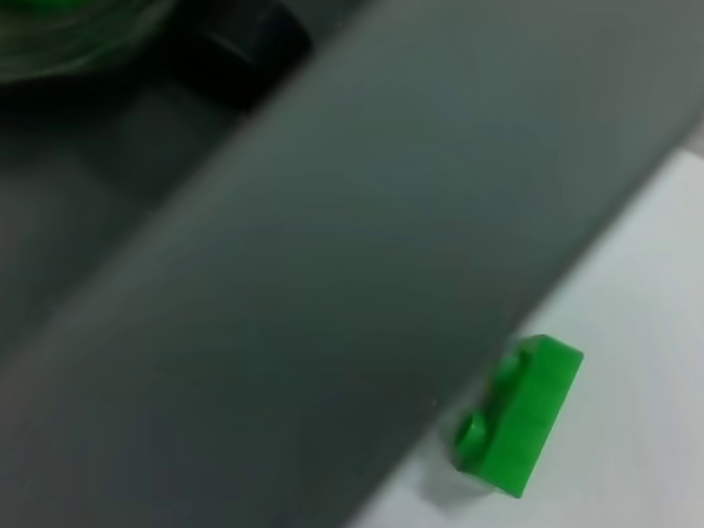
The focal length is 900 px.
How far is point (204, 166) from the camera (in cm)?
17.2
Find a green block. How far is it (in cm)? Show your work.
Pixel: (500, 438)
Opposite edges: (482, 480), (547, 336)
Size in the image = sqrt((547 - 482)^2 + (480 - 336)^2) = 158 px
True size ≈ 3.1 cm
Distance from the camera = focal length * true size / size in the image = 900 * 3.1 / 158 = 17.7 cm
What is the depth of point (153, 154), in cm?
18.2
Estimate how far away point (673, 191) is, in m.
0.201
